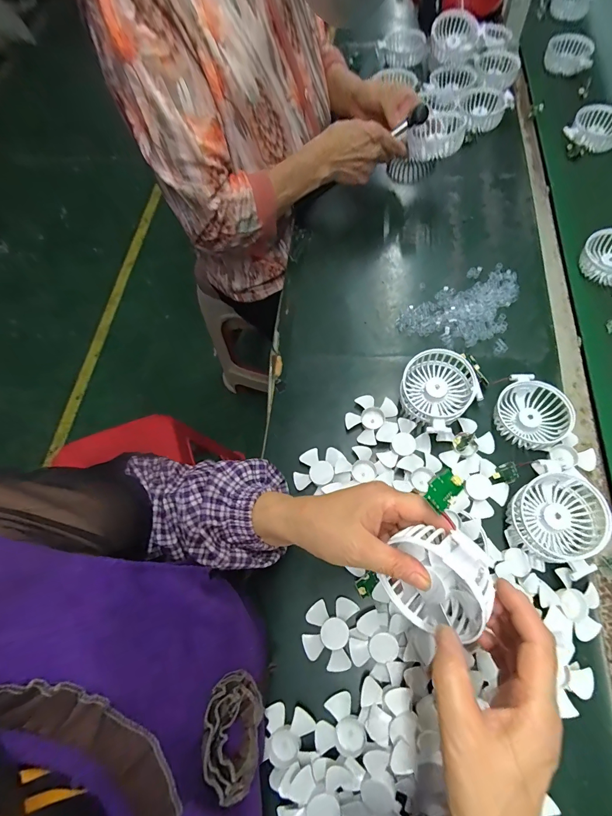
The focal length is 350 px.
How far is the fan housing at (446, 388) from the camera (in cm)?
45.3
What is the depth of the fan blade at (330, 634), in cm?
38.4
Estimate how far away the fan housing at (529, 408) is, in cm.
44.4
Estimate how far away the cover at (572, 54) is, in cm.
76.8
